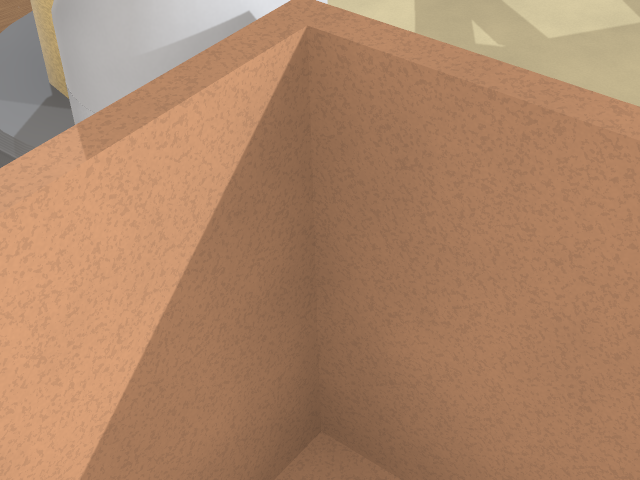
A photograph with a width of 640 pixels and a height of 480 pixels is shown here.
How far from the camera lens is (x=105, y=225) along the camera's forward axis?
155mm

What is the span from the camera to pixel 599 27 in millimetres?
429

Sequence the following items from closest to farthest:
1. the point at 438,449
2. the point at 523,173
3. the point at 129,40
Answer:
1. the point at 523,173
2. the point at 129,40
3. the point at 438,449

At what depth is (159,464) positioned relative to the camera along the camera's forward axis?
0.642 feet

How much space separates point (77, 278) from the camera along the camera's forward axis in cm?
15.5

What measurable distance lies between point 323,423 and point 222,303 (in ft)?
0.234

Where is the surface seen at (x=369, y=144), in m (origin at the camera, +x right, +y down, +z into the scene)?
(0.009, -0.018, 0.185)

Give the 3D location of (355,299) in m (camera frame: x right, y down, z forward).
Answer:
(0.008, 0.013, 0.213)

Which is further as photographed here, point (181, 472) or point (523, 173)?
point (181, 472)

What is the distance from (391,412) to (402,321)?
0.031 m

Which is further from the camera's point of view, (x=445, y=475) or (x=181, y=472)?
(x=445, y=475)

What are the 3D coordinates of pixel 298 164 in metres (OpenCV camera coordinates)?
(-0.004, -0.015, 0.194)

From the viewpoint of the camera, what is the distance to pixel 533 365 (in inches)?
7.41

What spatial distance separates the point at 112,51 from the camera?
7.60 inches

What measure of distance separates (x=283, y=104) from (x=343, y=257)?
0.135ft

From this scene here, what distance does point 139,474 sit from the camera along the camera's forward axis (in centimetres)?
19.1

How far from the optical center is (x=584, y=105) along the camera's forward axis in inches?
6.10

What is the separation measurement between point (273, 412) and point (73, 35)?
0.096 m

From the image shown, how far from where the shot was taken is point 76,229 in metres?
0.150

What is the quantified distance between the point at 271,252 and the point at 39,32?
0.162 metres

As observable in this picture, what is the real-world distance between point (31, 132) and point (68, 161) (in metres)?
0.172

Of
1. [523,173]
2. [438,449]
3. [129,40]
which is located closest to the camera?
[523,173]

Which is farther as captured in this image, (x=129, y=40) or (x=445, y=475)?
(x=445, y=475)
